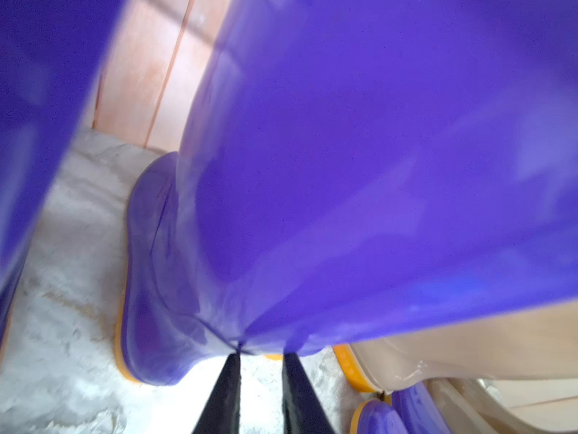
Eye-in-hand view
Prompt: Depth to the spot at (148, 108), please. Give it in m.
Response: 0.31 meters

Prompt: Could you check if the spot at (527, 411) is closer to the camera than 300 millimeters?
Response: No

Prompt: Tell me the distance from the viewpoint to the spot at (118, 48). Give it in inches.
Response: 10 inches

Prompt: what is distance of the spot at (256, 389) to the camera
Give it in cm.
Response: 24 centimeters

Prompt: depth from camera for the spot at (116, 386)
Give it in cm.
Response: 17 centimeters

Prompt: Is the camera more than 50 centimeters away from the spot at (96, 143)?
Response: No

